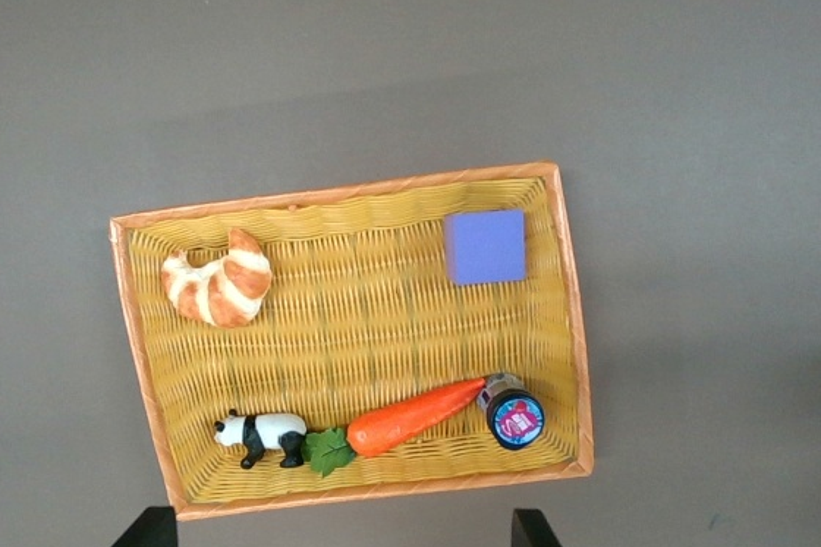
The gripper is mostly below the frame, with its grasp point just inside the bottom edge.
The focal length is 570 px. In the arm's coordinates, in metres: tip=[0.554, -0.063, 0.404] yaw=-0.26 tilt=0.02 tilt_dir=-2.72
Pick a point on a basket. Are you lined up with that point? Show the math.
Basket: at (364, 327)
Where the gripper would land: (375, 350)
Offset right in the picture: about -0.011 m
Offset up in the picture: about 0.023 m
Picture right, in the arm's axes = (cos(yaw), sin(yaw)) = (cos(-0.26), sin(-0.26)) = (0.966, -0.257)
Picture up, in the arm's axes = (-sin(yaw), cos(yaw)) = (0.257, 0.966)
Move = offset right * picture right + offset up * picture up = -0.011 * (0.966, -0.257) + 0.023 * (0.257, 0.966) = (-0.005, 0.025) m
Target = tip + move = (0.554, -0.063) + (-0.005, 0.025) = (0.549, -0.038) m
Distance to move = sqrt((-0.005)^2 + 0.025^2) = 0.025 m
Lined up (within 0.02 m)? 0.025 >= 0.02, so no
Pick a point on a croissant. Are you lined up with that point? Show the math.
Croissant: at (220, 292)
Where the gripper would land: (375, 350)
Offset right in the picture: about -0.137 m
Offset up in the picture: about 0.062 m
Picture right, in the arm's axes = (cos(yaw), sin(yaw)) = (cos(-0.26), sin(-0.26)) = (0.966, -0.257)
Picture up, in the arm's axes = (-sin(yaw), cos(yaw)) = (0.257, 0.966)
Move = offset right * picture right + offset up * picture up = -0.137 * (0.966, -0.257) + 0.062 * (0.257, 0.966) = (-0.116, 0.095) m
Target = tip + move = (0.554, -0.063) + (-0.116, 0.095) = (0.438, 0.032) m
Distance to move = sqrt((-0.116)^2 + 0.095^2) = 0.150 m
Lined up (within 0.02 m)? 0.150 >= 0.02, so no
